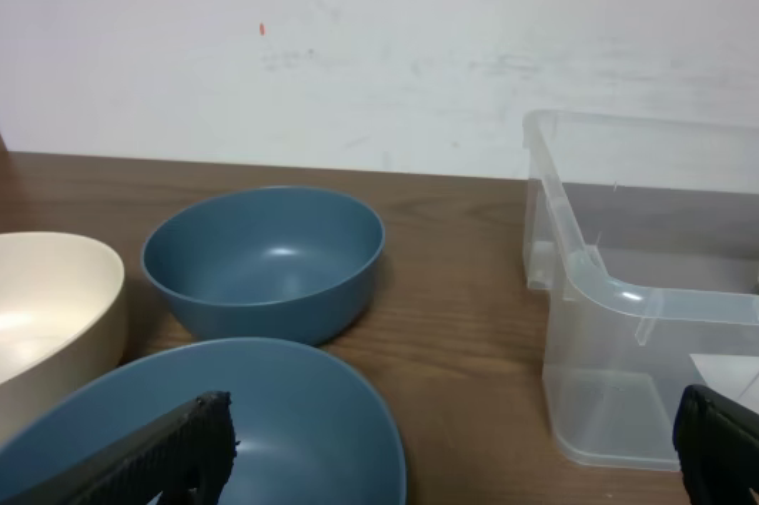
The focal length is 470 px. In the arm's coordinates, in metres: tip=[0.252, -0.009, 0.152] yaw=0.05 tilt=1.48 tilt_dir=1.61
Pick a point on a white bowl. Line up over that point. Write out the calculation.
White bowl: at (53, 271)
Going straight down, the gripper lands: below the picture
Offset right in the picture ≈ -0.274 m
Offset up in the picture ≈ 0.212 m
Picture right, in the arm's axes = (cos(yaw), sin(yaw)) = (cos(0.05), sin(0.05)) = (0.999, 0.050)
Picture up, in the arm's axes = (-sin(yaw), cos(yaw)) = (-0.050, 0.999)
Move = offset right * picture right + offset up * picture up = -0.274 * (0.999, 0.050) + 0.212 * (-0.050, 0.999) = (-0.284, 0.198) m
Target = tip + move = (0.252, -0.009) + (-0.284, 0.198) = (-0.032, 0.189) m
Length of the move = sqrt((-0.284)^2 + 0.198^2) = 0.346 m
Lined up already (within 0.02 m)? 0.346 >= 0.02, so no
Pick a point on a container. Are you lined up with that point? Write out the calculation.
Container: at (659, 196)
Going straight down, the gripper lands: below the picture
Offset right in the picture ≈ 0.214 m
Offset up in the picture ≈ 0.339 m
Picture right, in the arm's axes = (cos(yaw), sin(yaw)) = (cos(0.05), sin(0.05)) = (0.999, 0.050)
Picture up, in the arm's axes = (-sin(yaw), cos(yaw)) = (-0.050, 0.999)
Move = offset right * picture right + offset up * picture up = 0.214 * (0.999, 0.050) + 0.339 * (-0.050, 0.999) = (0.197, 0.349) m
Target = tip + move = (0.252, -0.009) + (0.197, 0.349) = (0.449, 0.340) m
Length of the move = sqrt(0.197^2 + 0.349^2) = 0.401 m
Lined up (within 0.02 m)? 0.401 >= 0.02, so no
